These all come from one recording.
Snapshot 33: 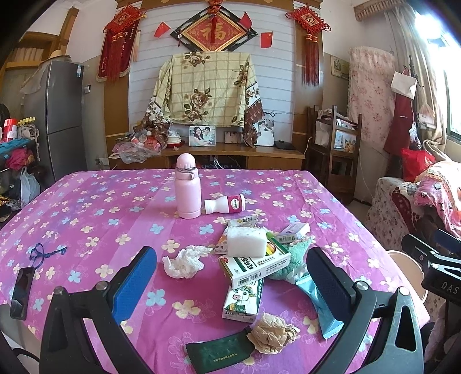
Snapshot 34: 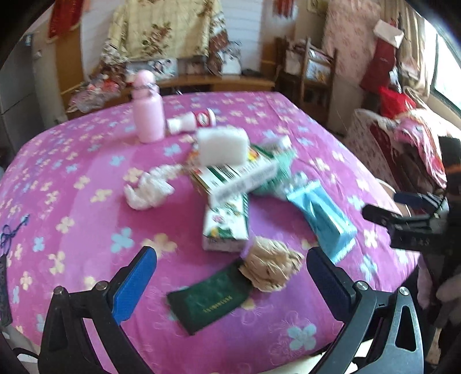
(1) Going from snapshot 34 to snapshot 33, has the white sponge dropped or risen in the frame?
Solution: Dropped.
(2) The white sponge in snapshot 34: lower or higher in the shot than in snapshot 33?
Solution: Higher.
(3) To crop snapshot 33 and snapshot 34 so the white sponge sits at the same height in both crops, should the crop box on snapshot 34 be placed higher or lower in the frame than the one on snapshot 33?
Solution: Higher.
